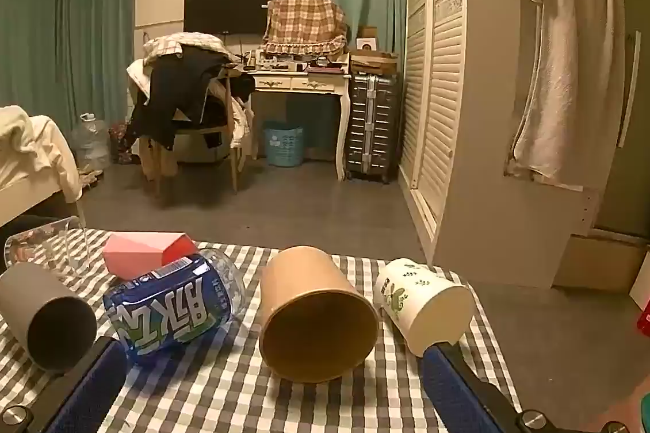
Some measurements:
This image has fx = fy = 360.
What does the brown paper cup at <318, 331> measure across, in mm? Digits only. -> 87
